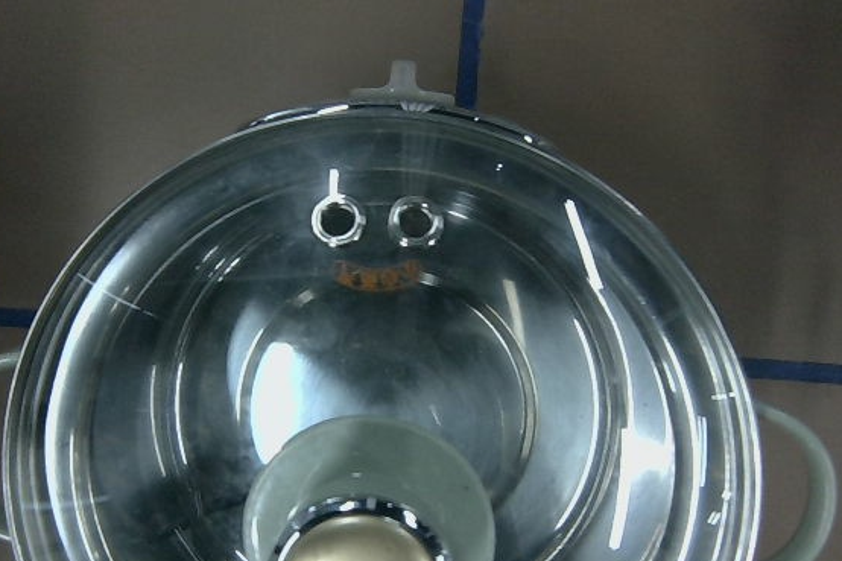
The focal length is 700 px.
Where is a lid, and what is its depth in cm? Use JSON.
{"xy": [411, 266], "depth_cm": 29.0}
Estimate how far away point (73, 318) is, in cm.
22.6
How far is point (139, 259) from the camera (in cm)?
23.0
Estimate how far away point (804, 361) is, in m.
0.349
